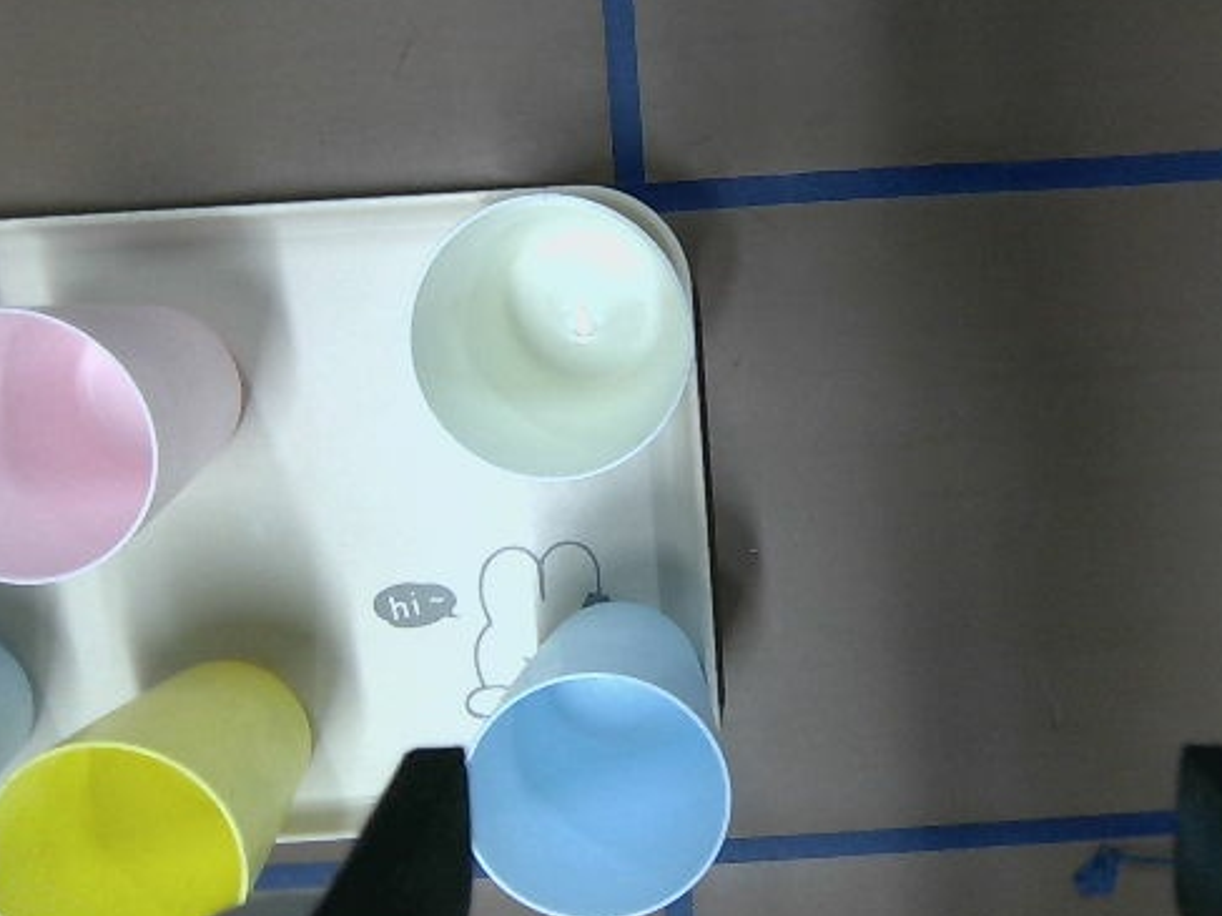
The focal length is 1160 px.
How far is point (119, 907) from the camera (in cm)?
35.2
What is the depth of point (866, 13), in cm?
37.9
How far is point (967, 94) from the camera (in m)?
0.384
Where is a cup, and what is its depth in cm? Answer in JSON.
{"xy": [76, 410], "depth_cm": 37.2}
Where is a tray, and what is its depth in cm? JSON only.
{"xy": [350, 553], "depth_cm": 40.3}
